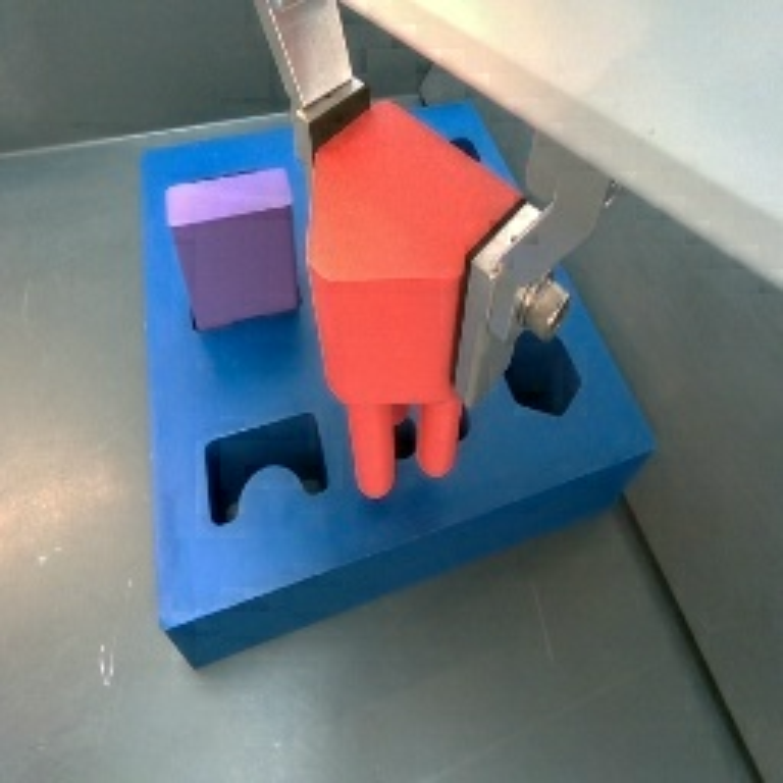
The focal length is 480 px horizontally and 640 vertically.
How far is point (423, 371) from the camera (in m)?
0.13
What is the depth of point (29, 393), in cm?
27.4
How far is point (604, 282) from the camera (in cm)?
29.3
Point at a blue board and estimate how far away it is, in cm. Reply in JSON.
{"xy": [558, 441], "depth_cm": 22.7}
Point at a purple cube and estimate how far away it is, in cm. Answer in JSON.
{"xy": [233, 233], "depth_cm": 21.0}
